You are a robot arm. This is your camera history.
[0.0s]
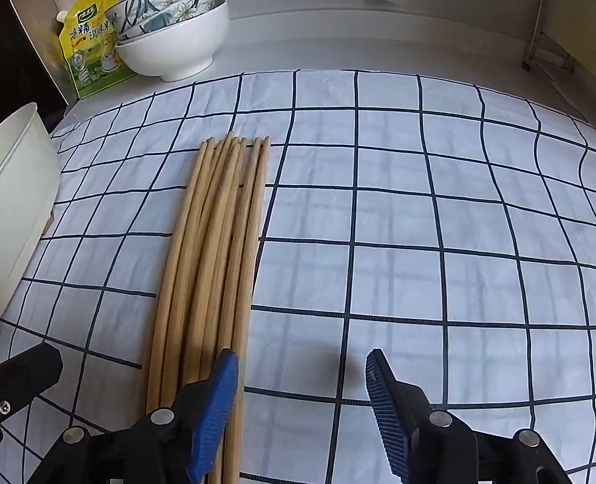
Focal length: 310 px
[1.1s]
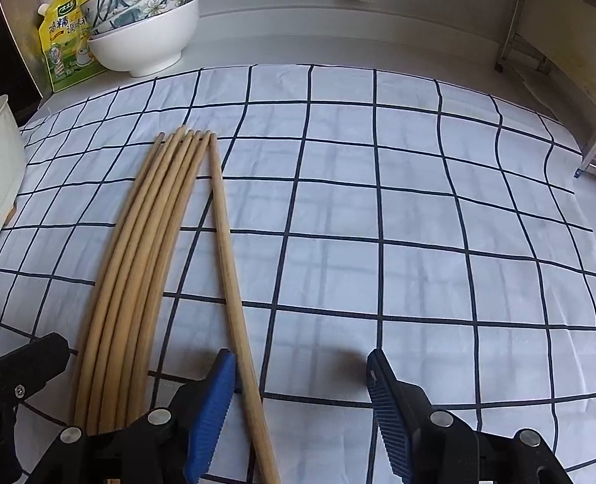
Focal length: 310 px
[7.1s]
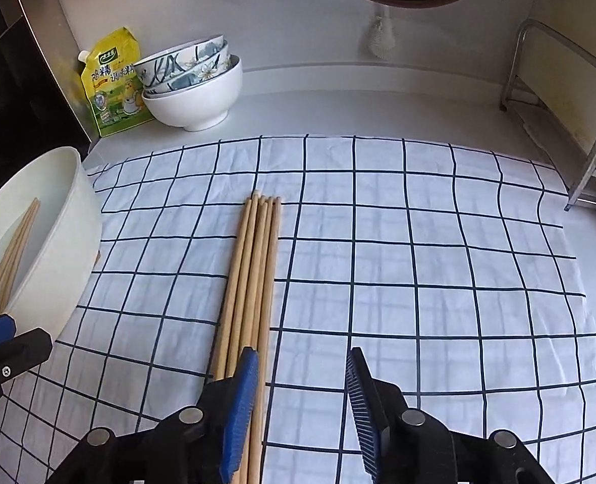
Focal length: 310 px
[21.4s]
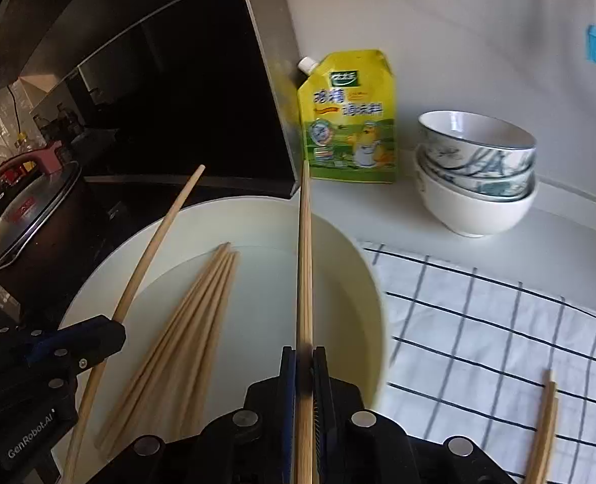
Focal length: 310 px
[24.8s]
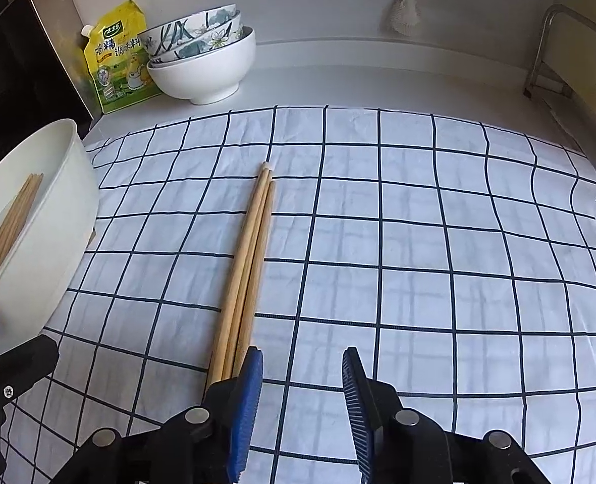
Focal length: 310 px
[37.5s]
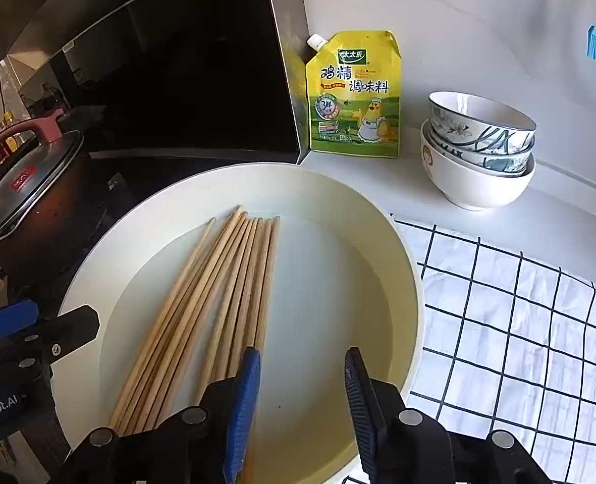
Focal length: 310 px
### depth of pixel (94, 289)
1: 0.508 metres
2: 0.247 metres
2

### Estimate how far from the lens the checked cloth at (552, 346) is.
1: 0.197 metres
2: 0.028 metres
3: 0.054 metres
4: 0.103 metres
1

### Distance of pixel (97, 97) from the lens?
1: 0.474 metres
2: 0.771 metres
1

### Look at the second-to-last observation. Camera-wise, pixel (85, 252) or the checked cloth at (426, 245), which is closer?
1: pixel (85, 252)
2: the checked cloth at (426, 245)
2

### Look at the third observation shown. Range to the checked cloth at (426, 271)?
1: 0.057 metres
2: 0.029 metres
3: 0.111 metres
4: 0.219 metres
4

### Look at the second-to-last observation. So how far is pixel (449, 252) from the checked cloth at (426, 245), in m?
0.017 metres

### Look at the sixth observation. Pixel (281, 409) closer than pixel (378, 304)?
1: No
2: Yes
2

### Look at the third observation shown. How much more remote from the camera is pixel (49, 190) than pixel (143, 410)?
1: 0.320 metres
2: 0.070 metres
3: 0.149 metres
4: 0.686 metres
3

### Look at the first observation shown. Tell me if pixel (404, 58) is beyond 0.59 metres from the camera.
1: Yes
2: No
2

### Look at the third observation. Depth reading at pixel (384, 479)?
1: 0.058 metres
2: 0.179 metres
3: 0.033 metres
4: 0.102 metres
1

